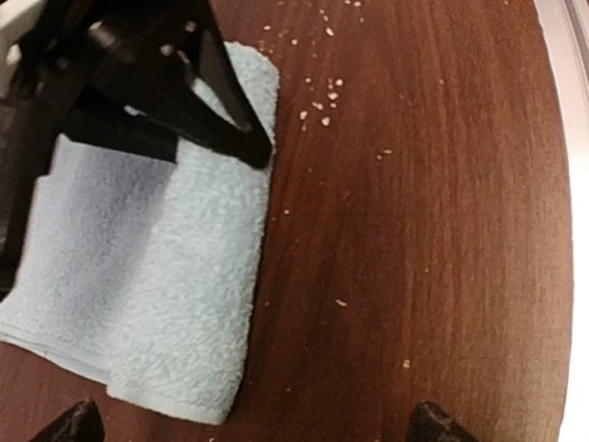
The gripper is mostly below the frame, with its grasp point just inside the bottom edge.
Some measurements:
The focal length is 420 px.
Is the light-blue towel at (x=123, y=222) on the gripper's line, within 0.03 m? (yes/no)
No.

